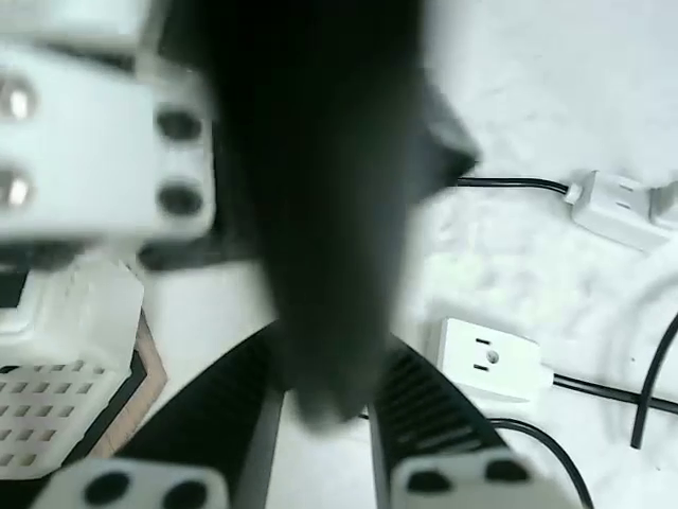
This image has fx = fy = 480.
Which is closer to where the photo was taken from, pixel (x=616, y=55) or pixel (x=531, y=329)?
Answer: Pixel (x=531, y=329).
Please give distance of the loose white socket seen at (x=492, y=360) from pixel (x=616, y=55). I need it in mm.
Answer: 236 mm.
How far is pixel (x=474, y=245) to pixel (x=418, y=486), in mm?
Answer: 195 mm.
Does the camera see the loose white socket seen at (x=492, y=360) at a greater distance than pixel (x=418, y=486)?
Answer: Yes.
